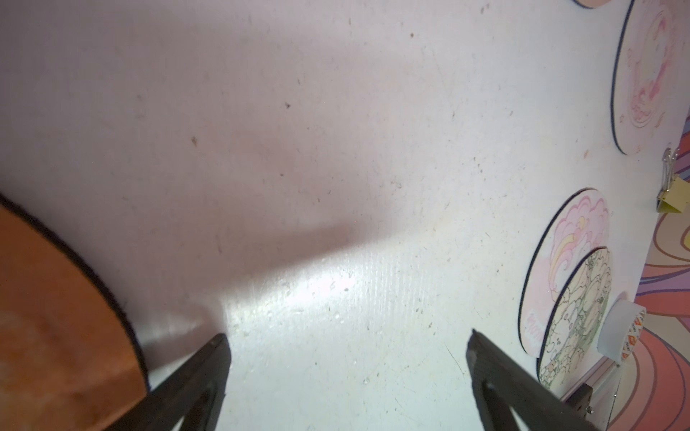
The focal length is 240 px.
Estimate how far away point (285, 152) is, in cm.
9.9
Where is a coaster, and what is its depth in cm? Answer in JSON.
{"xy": [576, 232], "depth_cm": 24.8}
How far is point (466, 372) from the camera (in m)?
0.203
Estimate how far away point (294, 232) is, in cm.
10.8
